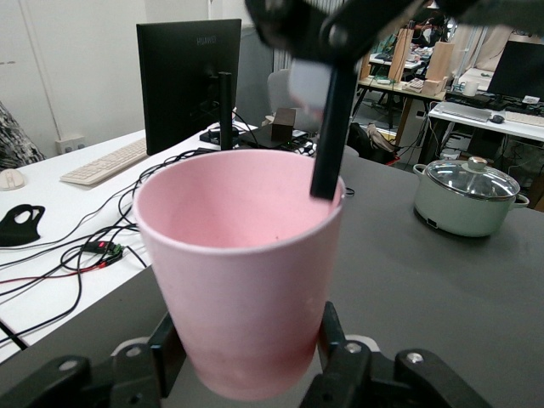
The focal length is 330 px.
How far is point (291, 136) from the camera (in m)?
1.28
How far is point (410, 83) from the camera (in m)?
2.47
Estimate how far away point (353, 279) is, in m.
0.75
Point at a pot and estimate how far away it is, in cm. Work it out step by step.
Position in the image: (465, 199)
Edges: (470, 158), (473, 236)
Size in pixels = sqrt((473 - 470)**2 + (236 - 158)**2) = 78 px
Physical size ~ 21.7 cm
Depth = focal length * physical size / size in pixels = 330 * 21.7 / 78 = 91.8 cm
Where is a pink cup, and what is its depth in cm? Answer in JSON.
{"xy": [257, 310], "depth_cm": 9.4}
